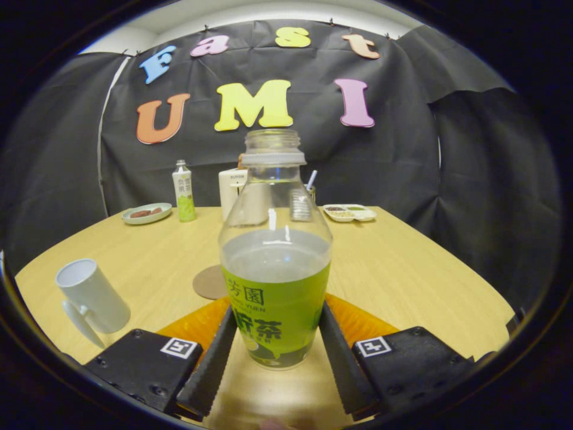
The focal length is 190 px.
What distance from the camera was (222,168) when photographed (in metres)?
0.751

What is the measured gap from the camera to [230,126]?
2.302 feet

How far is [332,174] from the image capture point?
0.726 m

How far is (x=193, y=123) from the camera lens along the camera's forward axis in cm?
69.4

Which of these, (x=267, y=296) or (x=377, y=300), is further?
(x=377, y=300)

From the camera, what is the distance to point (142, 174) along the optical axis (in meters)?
0.748

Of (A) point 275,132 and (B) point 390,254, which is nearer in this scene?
(A) point 275,132

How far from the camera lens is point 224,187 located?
0.470 metres

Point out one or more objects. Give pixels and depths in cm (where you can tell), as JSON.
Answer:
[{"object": "table", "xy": [417, 269], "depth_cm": 26.3}, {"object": "coaster", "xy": [209, 282], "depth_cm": 24.6}, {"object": "white cup", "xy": [92, 297]}, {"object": "uncapped bottle", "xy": [275, 251], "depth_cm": 8.6}]

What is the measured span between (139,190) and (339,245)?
3.213ft

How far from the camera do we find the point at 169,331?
72 millimetres

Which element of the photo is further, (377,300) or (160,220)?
(160,220)

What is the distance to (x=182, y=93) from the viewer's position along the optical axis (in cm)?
64.2

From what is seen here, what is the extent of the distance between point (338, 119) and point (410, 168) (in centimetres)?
36.9

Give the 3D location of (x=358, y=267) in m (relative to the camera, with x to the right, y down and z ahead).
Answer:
(0.118, 0.097, 0.288)

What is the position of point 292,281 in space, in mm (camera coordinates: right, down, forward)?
(3, 36, 85)

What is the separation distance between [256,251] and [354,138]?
0.742m

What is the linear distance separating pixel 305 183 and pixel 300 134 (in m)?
0.228
